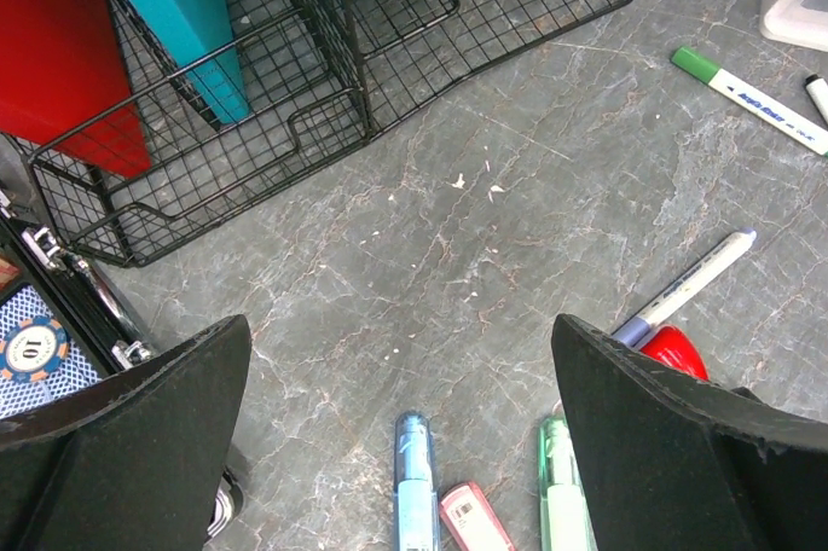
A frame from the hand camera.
Is the white marker at (x=735, y=245) most distant from the left or right edge of the photo?

left

Turned upside down by a half turn, would the image show the green-tipped marker at (x=699, y=67) in its right half?

no

Trimming the image from the bottom edge upward, which of the white marker at (x=735, y=245) or the green-tipped marker at (x=699, y=67) stays visible longer?

the green-tipped marker

